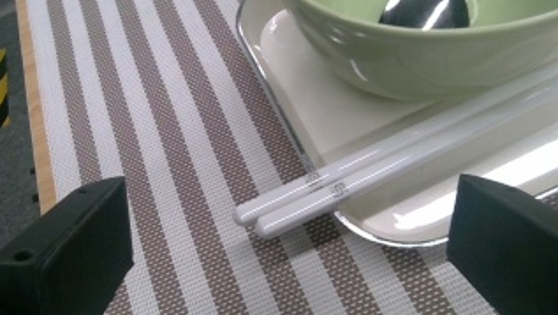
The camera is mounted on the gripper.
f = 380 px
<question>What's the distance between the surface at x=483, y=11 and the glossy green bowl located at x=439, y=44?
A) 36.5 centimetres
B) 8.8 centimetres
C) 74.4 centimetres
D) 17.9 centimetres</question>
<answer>B) 8.8 centimetres</answer>
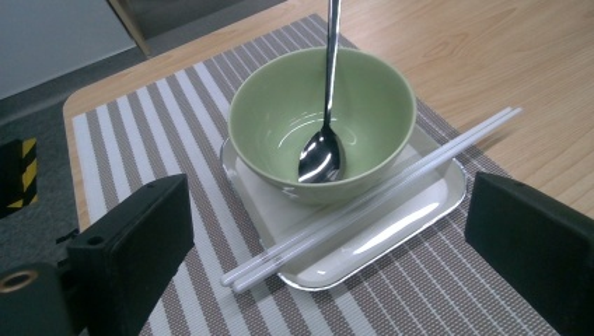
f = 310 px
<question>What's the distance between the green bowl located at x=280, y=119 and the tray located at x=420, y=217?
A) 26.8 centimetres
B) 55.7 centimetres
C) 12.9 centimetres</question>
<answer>C) 12.9 centimetres</answer>
